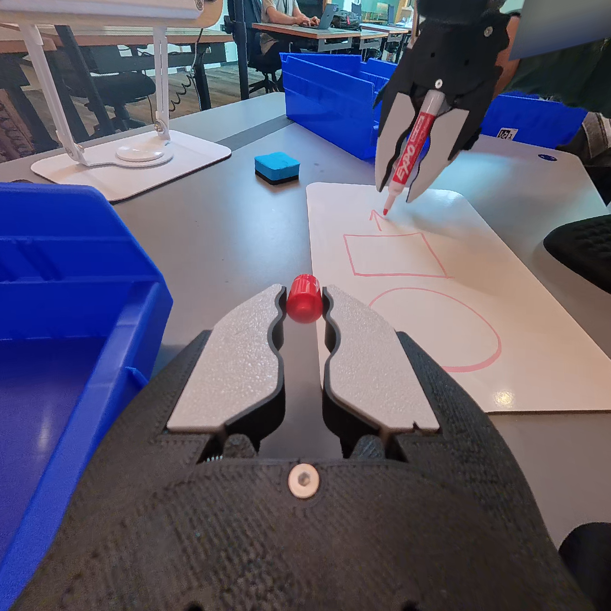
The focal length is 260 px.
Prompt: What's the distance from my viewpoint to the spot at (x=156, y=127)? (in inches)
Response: Roughly 15.9 inches.

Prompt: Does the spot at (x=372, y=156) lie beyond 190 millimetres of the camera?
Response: Yes.

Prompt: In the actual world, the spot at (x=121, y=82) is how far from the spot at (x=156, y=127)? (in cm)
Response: Just about 209.1 centimetres.

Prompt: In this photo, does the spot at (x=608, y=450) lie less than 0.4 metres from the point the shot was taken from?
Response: Yes.

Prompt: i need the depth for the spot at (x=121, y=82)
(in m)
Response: Depth: 1.746 metres.

